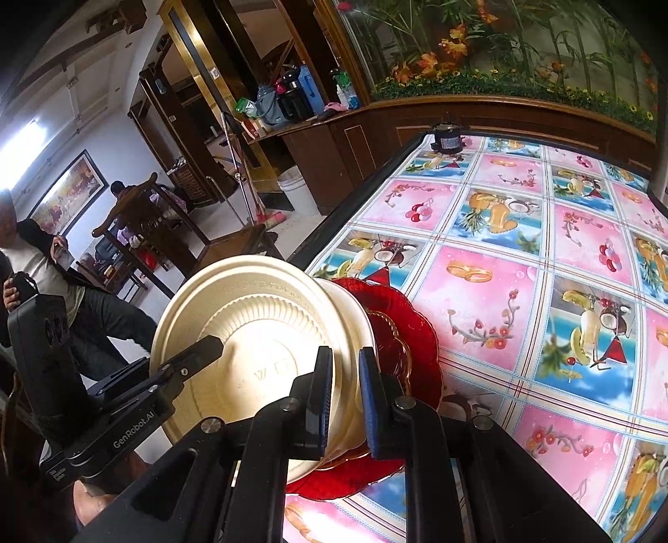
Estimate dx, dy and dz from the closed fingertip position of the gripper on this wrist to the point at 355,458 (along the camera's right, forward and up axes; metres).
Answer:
(0.009, 0.027, -0.087)

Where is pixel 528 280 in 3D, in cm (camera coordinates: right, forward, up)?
(20.5, 22.6, 0.8)

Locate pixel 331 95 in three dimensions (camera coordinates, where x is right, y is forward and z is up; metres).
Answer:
(-0.058, 1.234, 1.154)

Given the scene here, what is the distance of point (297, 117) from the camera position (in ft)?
4.523

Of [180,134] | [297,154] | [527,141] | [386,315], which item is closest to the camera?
[386,315]

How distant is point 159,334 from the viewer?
0.155m

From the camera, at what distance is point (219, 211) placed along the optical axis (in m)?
3.061

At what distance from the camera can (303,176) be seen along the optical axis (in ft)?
5.628

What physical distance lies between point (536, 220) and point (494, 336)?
0.197m

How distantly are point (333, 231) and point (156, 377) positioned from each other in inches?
13.30

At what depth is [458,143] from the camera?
441 mm

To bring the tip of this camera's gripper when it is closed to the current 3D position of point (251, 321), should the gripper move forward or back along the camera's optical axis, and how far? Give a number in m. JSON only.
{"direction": "forward", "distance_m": 0.058}

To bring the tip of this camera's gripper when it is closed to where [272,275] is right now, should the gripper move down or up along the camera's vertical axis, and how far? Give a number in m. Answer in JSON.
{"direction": "up", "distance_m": 0.044}

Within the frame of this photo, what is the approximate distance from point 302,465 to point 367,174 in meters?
1.628

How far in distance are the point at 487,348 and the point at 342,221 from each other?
0.982 feet

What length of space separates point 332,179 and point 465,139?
1.223 m

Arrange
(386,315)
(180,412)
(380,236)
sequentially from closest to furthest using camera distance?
1. (180,412)
2. (386,315)
3. (380,236)

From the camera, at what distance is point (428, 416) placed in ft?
0.231

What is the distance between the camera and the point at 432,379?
0.555 feet

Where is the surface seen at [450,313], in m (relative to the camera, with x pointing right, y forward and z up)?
(0.111, 0.243, -0.027)

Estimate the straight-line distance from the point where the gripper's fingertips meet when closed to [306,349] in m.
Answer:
0.047

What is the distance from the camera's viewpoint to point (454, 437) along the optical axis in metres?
0.065

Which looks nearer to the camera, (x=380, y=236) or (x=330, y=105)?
(x=380, y=236)

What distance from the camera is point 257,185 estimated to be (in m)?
2.221

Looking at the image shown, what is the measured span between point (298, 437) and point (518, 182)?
0.464 meters

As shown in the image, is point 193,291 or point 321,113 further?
point 321,113

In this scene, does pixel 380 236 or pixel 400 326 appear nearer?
pixel 400 326
